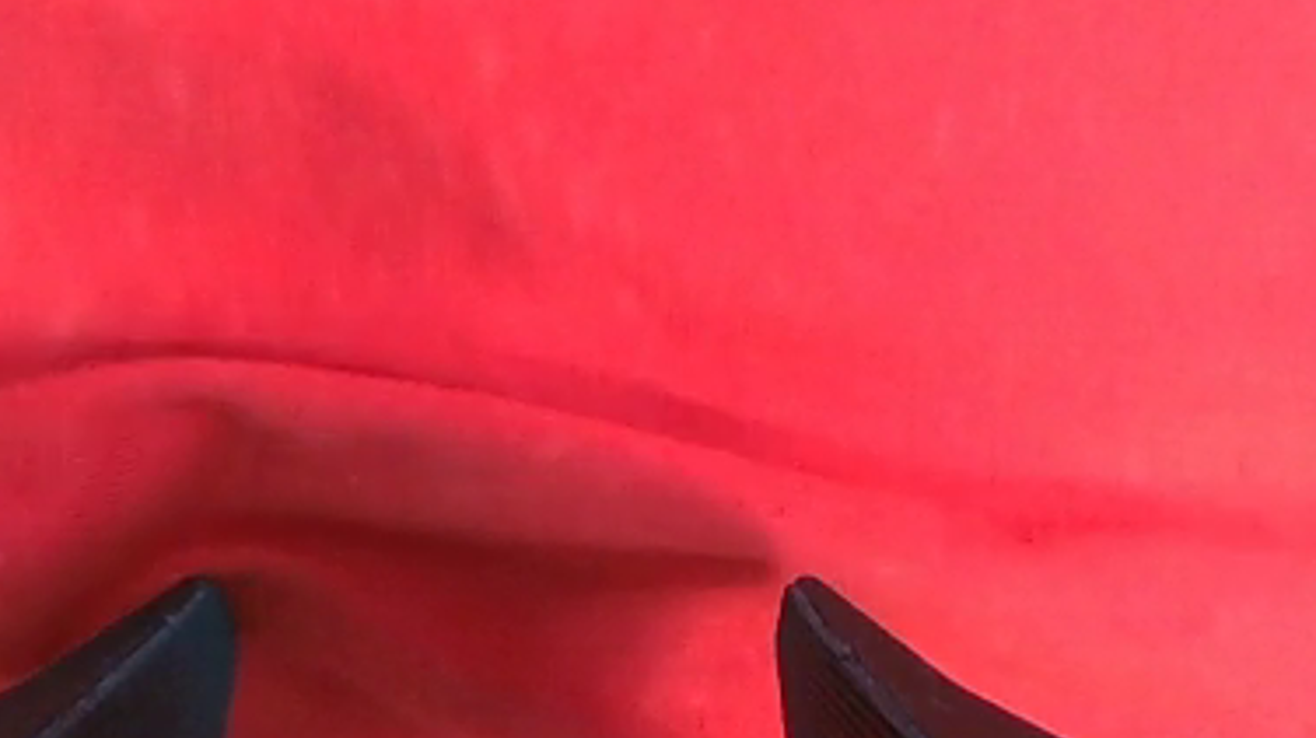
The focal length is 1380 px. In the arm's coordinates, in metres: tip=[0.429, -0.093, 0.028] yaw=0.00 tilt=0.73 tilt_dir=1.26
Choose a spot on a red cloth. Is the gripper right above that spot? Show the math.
Red cloth: at (509, 124)
Where the gripper would land: (478, 589)
Gap right in the picture ~ 0.004 m
Gap up in the picture ~ 0.052 m
Picture right, in the arm's axes = (cos(yaw), sin(yaw)) = (cos(0.00), sin(0.00)) = (1.000, 0.000)
Picture up, in the arm's axes = (-sin(yaw), cos(yaw)) = (0.000, 1.000)
Move = gap right * picture right + gap up * picture up = 0.004 * (1.000, 0.000) + 0.052 * (0.000, 1.000) = (0.004, 0.052) m
New position = tip + move = (0.429, -0.093) + (0.004, 0.052) = (0.433, -0.041) m
Distance to move = sqrt(0.004**2 + 0.052**2) = 0.052 m
Lined up (within 0.02 m)? 0.052 >= 0.02, so no
